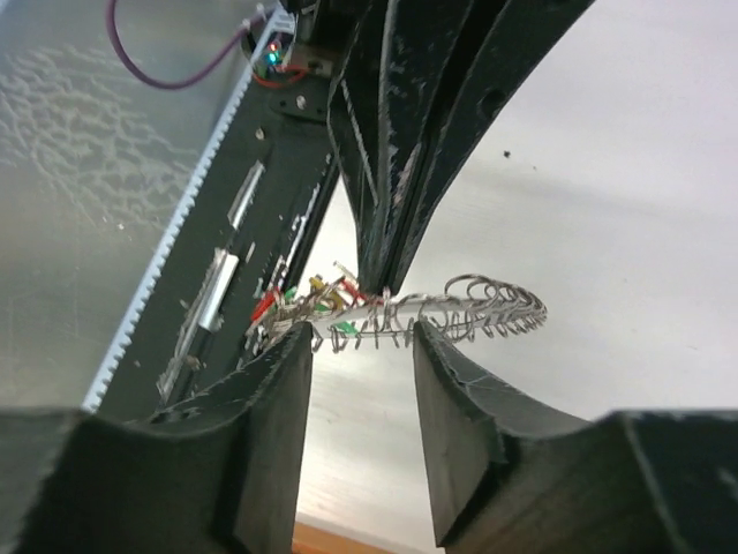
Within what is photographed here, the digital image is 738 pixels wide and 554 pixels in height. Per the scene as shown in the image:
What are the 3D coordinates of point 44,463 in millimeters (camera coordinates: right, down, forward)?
(-23, 13, 32)

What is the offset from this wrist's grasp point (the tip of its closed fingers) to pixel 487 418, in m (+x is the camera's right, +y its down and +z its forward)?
(0.020, 0.005, -0.079)

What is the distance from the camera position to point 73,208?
44.0cm

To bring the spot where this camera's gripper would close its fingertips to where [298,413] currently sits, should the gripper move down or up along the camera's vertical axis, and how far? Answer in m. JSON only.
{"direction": "down", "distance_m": 0.018}

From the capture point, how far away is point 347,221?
0.418 metres

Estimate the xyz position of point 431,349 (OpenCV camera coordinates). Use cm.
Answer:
(1.6, 1.8, 11.4)

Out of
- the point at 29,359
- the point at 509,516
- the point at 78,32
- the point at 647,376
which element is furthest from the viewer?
the point at 78,32

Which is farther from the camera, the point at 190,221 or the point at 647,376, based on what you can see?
the point at 190,221

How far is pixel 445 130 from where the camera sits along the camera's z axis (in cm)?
13.9

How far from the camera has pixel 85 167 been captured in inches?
17.89

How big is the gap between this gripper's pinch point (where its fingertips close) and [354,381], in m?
0.230

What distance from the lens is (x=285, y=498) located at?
0.098 metres

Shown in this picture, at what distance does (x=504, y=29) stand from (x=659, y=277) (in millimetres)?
341

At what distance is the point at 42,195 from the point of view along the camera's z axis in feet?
1.467

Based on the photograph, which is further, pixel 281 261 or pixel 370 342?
pixel 281 261

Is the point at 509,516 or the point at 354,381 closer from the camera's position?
the point at 509,516

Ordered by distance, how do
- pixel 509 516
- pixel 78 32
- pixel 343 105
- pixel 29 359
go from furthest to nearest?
1. pixel 78 32
2. pixel 29 359
3. pixel 343 105
4. pixel 509 516

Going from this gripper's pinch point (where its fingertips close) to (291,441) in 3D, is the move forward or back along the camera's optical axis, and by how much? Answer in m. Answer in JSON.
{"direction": "back", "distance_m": 0.043}

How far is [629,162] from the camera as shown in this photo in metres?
0.415

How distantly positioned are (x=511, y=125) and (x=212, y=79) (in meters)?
0.317

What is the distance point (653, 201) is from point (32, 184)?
0.600 meters

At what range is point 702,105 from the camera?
1.405 feet

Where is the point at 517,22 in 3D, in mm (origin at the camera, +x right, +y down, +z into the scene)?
(38, -66, 115)

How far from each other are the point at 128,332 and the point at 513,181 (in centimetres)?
37.3

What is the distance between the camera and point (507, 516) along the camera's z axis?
0.202ft

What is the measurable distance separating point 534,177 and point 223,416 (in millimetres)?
405

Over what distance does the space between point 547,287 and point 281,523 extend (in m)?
0.336
